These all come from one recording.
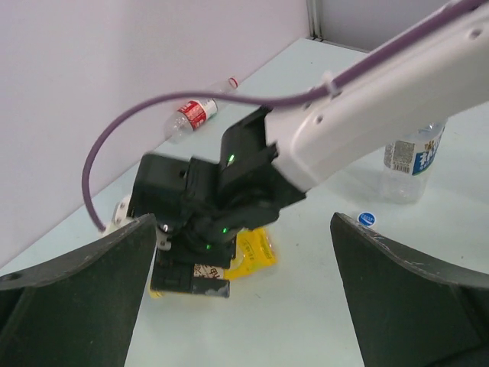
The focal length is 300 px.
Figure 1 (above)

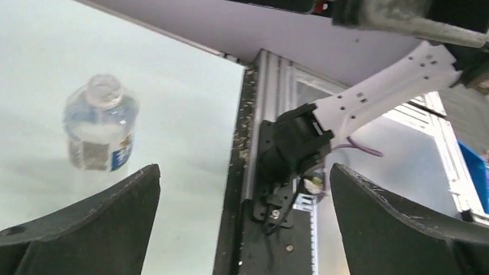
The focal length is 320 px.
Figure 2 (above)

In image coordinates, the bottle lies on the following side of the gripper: left.
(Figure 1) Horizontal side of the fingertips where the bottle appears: right
